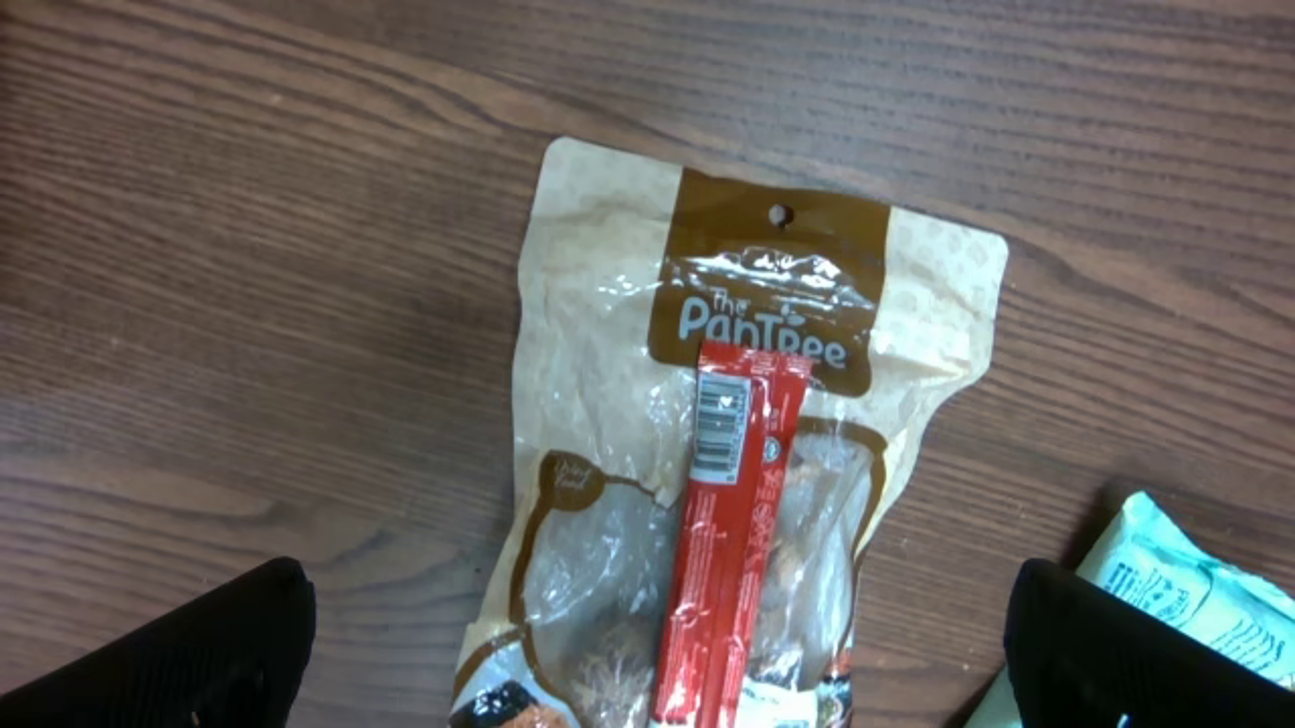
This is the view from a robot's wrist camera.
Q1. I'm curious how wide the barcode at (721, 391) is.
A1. 1.4 cm

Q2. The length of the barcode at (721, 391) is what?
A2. 3.2 cm

